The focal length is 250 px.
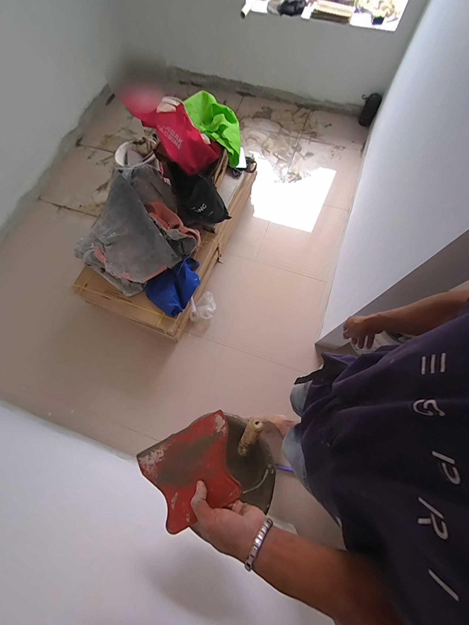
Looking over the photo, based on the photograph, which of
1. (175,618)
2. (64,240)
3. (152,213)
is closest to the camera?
(175,618)

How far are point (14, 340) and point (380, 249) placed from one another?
2266 mm

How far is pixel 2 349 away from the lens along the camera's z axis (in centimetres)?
165.4

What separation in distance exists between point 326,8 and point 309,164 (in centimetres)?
80.9

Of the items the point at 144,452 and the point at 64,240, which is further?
the point at 64,240

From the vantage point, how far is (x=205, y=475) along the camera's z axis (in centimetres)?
41.5

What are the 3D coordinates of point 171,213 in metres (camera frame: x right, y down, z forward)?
(-0.289, -0.453, 1.140)

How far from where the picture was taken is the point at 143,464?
0.437 m

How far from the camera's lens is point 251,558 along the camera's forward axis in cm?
32.5

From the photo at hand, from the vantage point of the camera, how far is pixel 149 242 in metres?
1.172

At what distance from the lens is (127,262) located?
116.7 cm

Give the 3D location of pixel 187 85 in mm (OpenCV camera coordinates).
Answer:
(-400, -1928, 2111)

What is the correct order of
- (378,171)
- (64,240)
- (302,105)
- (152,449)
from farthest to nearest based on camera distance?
(302,105) → (64,240) → (378,171) → (152,449)

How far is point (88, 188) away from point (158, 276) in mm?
1141

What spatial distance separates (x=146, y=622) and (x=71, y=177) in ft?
7.685

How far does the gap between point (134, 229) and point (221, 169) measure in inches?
23.09

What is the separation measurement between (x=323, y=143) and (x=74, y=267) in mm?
2118

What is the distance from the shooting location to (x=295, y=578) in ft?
1.044

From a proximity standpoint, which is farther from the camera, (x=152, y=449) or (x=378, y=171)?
(x=378, y=171)

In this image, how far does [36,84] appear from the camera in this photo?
71.99 inches

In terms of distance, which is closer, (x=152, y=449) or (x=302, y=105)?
(x=152, y=449)

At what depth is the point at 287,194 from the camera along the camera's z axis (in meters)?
1.905

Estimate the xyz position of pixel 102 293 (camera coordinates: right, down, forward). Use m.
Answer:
(-0.677, -0.098, 1.277)
